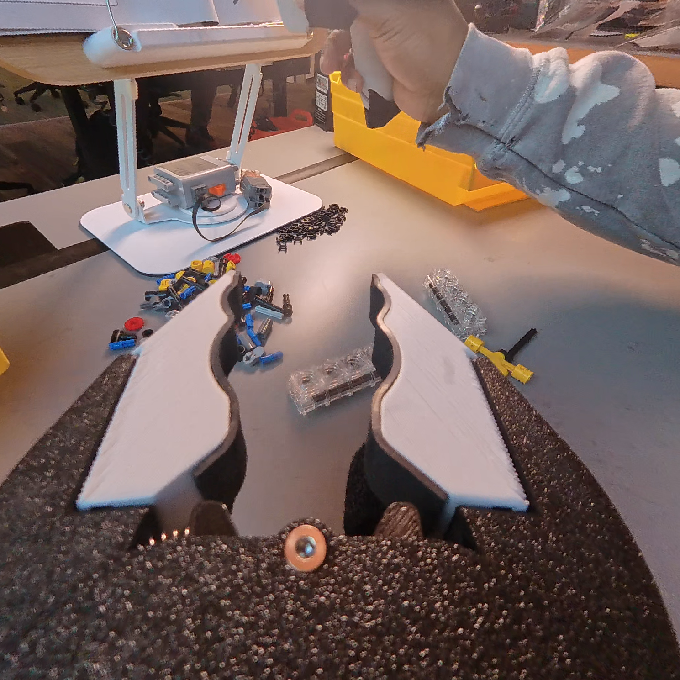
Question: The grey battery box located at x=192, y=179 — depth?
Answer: 349 mm.

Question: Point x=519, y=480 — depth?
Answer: 70 mm.

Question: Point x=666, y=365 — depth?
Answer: 277 mm.

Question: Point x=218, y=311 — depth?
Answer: 107 mm.

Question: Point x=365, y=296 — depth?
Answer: 305 mm.

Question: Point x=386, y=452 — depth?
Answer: 73 mm.

